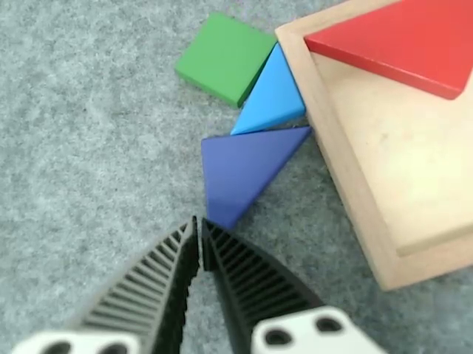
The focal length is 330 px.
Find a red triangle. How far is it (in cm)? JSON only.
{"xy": [412, 42], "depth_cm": 14.1}
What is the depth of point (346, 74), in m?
0.148
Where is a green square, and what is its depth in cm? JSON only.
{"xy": [227, 54], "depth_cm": 15.1}
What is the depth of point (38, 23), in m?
0.180
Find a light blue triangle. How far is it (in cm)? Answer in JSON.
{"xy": [275, 102], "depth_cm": 14.3}
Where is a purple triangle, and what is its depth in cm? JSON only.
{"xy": [242, 164], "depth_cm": 13.9}
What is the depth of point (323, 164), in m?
0.143
